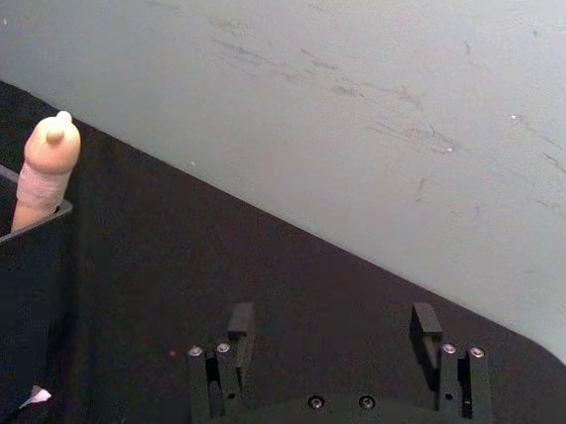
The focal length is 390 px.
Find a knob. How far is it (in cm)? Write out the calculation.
Pixel: (48, 168)
Endpoints: (38, 222), (59, 112)
Size in the image = √((59 − 38)² + (222 − 112)²) = 112 px
Real size ≈ 4.5 cm
Depth = focal length × real size ÷ size in the image = 390 × 4.5 ÷ 112 = 15.7 cm
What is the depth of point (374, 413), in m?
0.098
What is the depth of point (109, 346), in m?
0.256
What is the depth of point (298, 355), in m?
0.304
